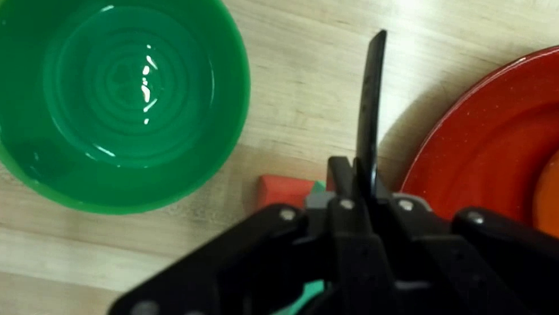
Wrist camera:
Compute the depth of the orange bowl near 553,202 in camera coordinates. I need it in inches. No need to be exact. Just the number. 10
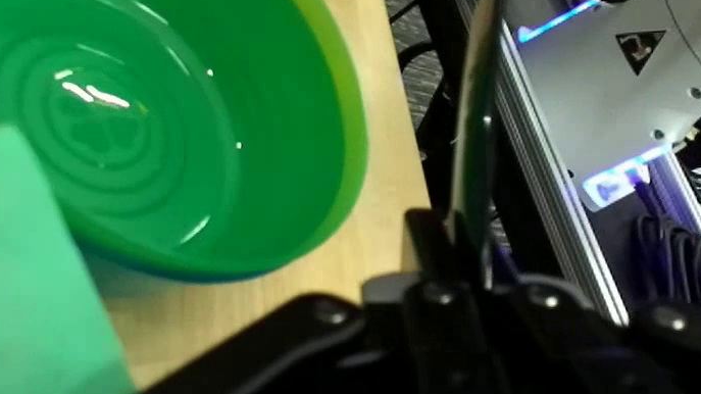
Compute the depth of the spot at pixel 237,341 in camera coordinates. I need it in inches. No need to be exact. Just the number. 4
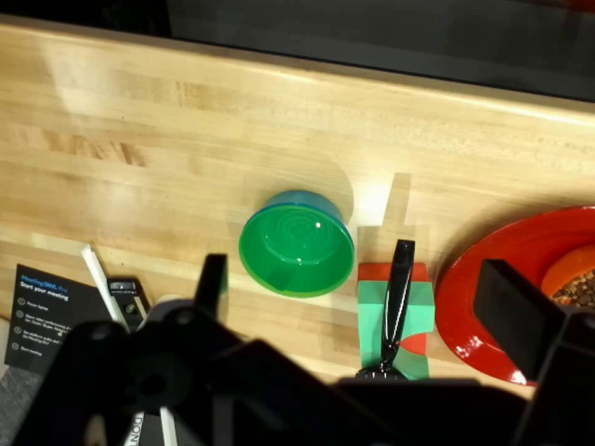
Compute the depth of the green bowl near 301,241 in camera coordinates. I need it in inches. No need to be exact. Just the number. 20
